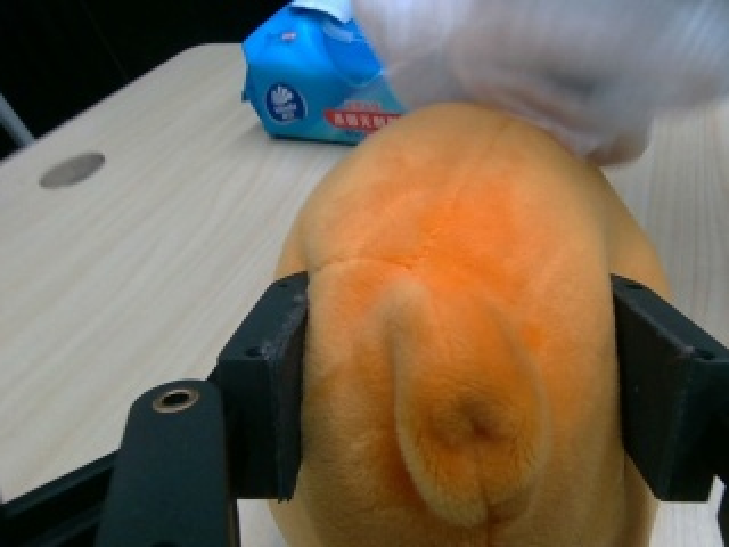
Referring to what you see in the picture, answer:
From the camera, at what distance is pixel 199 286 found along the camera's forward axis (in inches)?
10.80

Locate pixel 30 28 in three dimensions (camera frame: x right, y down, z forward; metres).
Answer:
(-1.154, -0.853, 1.825)

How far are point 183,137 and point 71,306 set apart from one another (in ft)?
0.59

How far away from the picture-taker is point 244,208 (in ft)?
1.05

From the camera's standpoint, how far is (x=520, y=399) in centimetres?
7.1

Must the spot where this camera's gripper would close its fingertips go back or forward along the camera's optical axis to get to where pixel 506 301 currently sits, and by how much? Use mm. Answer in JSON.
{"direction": "back", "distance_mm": 34}

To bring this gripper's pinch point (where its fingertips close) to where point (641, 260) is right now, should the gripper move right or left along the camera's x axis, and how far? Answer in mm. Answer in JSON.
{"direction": "right", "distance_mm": 48}

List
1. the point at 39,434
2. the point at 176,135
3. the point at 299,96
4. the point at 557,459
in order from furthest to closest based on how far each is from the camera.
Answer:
the point at 176,135
the point at 299,96
the point at 39,434
the point at 557,459

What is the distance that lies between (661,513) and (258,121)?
1.214ft

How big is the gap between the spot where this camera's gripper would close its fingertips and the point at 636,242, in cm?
5.2

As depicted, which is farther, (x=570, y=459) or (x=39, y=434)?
(x=39, y=434)

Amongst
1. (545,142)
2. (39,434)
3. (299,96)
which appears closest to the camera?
(545,142)

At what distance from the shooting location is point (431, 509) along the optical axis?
0.07 meters

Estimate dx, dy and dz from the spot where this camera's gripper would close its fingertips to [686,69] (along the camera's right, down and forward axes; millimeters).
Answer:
(58, -57, 1)

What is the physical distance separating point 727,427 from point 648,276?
57mm

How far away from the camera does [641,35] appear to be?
0.363 feet

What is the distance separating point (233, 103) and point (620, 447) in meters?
0.43

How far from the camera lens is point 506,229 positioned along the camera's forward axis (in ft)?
0.28

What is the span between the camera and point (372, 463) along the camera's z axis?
0.08 m

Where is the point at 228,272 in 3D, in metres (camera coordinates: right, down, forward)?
(-0.073, -0.001, 0.278)

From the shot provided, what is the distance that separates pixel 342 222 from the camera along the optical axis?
92mm

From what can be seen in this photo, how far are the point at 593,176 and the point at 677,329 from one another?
51 millimetres

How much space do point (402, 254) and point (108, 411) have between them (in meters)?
0.20

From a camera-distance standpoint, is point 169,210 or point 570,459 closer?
point 570,459

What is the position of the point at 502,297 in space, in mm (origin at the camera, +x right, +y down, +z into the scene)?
(22, 4, 78)

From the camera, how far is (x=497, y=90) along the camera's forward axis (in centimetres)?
10.9

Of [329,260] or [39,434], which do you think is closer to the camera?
[329,260]
